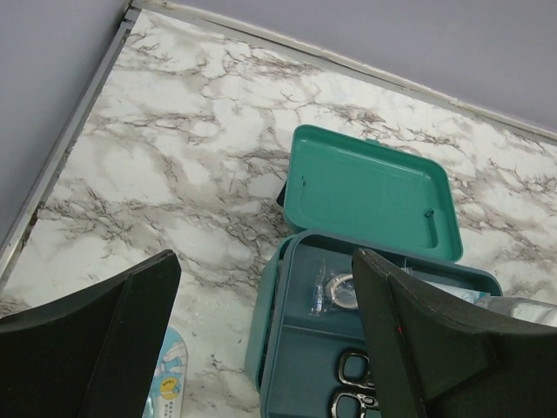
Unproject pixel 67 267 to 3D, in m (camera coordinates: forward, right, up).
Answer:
(0.398, -0.252, -0.064)

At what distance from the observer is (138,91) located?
1.622ft

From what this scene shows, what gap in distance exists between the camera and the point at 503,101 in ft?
2.06

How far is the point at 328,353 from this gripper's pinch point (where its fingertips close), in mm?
174

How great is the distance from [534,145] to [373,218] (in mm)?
457

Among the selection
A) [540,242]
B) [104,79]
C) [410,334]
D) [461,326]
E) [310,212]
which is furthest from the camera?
[540,242]

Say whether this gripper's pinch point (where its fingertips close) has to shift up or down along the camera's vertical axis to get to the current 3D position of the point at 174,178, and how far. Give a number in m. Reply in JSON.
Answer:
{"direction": "up", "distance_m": 0.065}

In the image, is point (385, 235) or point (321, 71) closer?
point (385, 235)

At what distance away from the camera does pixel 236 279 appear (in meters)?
0.44

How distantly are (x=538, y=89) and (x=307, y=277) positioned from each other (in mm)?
589

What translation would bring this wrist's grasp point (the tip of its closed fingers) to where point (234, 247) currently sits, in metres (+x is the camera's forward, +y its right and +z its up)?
(0.300, -0.055, -0.026)

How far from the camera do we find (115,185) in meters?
0.44

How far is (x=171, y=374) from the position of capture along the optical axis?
0.38 meters

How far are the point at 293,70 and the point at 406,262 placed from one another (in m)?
0.40

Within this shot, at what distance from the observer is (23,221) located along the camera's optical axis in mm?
409

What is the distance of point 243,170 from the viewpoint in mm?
489

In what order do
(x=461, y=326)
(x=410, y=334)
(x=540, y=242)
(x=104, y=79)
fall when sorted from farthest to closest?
(x=540, y=242), (x=104, y=79), (x=410, y=334), (x=461, y=326)

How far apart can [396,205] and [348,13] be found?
1.060ft

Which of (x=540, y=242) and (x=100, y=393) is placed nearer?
(x=100, y=393)

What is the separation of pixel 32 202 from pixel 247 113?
0.31 m

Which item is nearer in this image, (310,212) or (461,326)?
(461,326)

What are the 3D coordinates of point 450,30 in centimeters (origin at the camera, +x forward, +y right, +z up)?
(52.6, 26.3, 28.4)

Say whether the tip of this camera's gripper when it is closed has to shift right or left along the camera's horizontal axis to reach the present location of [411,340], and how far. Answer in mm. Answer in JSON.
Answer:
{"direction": "right", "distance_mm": 40}

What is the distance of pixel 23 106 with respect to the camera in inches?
14.92

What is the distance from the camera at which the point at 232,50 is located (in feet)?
1.83

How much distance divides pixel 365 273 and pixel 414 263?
19.6 centimetres

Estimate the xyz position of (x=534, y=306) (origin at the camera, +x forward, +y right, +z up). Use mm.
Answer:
(190, 143, -53)
